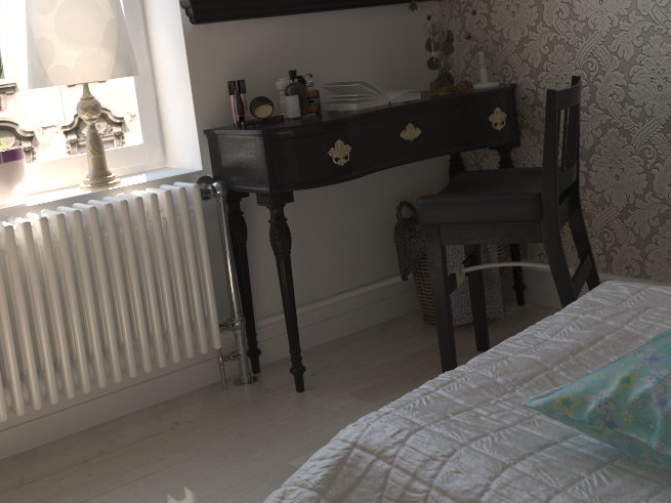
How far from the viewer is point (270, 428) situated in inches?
103

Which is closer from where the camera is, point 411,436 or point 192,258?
point 411,436

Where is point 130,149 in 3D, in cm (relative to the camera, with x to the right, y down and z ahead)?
(-69, -34, 301)

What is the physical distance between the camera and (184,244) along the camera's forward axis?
2.74 metres

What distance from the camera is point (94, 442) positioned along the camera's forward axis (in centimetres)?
267

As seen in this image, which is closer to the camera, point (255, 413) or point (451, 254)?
point (255, 413)

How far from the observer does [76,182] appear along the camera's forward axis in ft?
9.63

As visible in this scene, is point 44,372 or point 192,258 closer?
point 44,372

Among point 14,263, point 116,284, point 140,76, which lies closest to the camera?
point 14,263

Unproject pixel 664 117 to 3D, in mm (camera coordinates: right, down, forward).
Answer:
(1020, -417, 2812)

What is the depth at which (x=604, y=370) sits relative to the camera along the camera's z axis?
1.15m

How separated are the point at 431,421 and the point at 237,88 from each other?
188 centimetres

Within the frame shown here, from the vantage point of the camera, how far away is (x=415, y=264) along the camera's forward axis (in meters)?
3.19

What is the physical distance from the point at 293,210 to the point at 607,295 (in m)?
1.64

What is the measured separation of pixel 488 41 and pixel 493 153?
0.42 metres

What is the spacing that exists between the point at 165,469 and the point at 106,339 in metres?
0.43

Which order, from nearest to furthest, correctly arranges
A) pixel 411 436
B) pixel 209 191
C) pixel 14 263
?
pixel 411 436
pixel 14 263
pixel 209 191

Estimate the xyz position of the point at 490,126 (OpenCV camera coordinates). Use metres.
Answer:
(0.53, -0.43, 3.08)

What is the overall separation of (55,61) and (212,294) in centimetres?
84

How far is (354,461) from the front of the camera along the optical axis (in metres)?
1.32

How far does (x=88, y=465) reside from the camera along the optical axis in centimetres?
252

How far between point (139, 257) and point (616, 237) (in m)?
1.57

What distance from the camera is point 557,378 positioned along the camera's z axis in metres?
1.40
